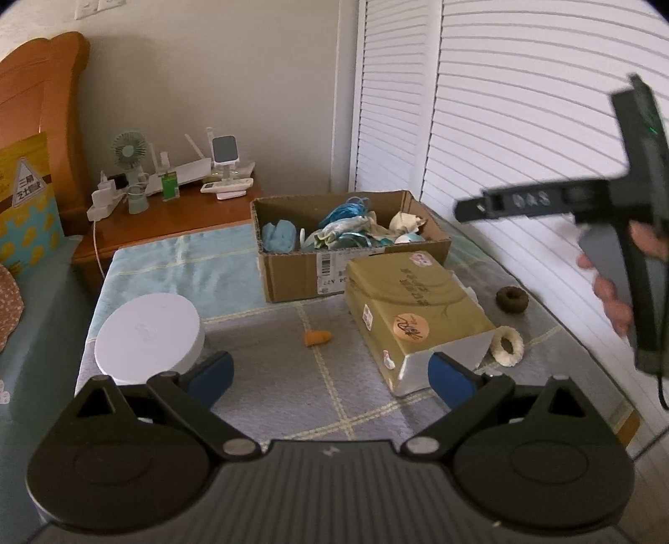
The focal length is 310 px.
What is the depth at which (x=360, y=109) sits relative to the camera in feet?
2.881

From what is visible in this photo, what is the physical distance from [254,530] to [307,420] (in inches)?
8.49

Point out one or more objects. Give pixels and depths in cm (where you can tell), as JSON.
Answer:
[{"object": "wooden nightstand", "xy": [167, 226], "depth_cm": 61.1}, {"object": "open cardboard box", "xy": [293, 276], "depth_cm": 32.9}, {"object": "cream ring", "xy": [507, 346]}, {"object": "yellow-brown packet", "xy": [414, 314], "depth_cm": 25.3}, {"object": "white round lidded container", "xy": [146, 335], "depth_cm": 21.1}, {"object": "brown ring", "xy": [512, 298]}]

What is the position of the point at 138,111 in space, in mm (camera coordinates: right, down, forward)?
(-581, -512, 703)

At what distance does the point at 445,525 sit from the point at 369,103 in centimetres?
97.0

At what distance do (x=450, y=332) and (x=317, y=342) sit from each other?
128mm

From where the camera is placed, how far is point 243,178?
80.9 centimetres

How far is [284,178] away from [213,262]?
0.688 meters

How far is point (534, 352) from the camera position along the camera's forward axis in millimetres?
289

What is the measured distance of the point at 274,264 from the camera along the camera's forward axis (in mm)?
312

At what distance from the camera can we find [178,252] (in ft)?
1.402

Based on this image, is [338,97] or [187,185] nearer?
[187,185]

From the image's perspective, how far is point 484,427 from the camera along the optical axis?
69 mm

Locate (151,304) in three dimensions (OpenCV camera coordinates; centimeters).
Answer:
(-15.5, 2.0, 23.9)

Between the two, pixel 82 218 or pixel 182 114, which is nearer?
pixel 82 218

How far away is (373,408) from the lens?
0.813ft

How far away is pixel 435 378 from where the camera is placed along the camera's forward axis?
4.89 inches

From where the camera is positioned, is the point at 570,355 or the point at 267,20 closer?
the point at 570,355
